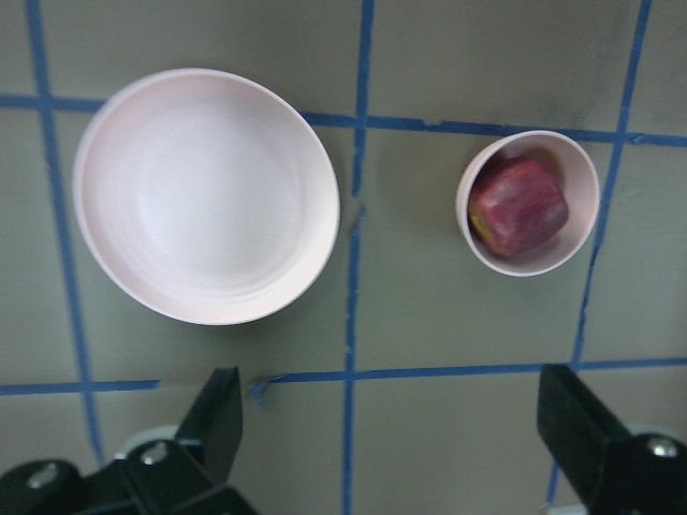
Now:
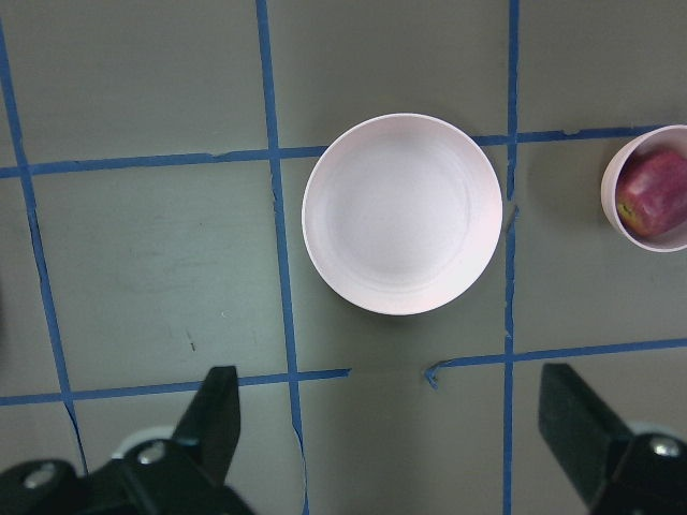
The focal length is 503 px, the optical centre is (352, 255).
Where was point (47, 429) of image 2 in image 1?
out of view
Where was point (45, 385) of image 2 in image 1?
out of view
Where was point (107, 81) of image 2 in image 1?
out of view
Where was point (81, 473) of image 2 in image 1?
on the gripper
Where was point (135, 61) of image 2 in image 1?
out of view
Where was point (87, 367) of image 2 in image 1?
out of view
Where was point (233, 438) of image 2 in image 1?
on the gripper
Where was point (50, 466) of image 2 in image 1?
on the gripper
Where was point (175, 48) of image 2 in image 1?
out of view
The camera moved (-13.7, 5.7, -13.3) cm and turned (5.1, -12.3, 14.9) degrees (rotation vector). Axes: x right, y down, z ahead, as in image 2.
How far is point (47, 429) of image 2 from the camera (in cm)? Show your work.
In image 1: out of view, so can't triangulate
Estimated depth ≈ 53.3 cm
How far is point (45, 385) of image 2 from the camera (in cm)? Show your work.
In image 1: out of view, so can't triangulate
Estimated depth ≈ 52.2 cm
